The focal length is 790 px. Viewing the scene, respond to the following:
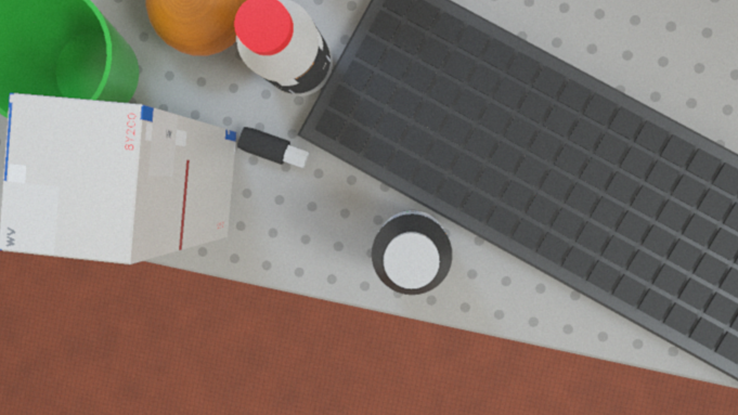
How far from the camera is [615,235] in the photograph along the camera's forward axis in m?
0.536

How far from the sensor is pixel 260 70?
0.460 metres

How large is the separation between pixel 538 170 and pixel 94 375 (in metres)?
1.127

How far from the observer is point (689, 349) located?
536 mm

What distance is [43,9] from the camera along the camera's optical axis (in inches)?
20.24

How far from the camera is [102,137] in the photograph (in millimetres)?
369

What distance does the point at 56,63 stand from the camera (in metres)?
0.565

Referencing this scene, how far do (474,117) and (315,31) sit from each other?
131 millimetres

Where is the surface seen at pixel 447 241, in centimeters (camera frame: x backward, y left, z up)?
(-46.7, -4.6, -2.0)

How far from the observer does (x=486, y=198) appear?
53.8 cm

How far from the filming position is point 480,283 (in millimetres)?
556

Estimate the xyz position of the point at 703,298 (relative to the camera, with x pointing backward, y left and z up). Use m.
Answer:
(-0.531, -0.220, -0.060)

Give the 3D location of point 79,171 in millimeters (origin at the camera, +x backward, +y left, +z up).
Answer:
(-370, 136, 17)

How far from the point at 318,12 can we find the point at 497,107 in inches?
5.60

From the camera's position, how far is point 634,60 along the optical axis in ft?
1.791
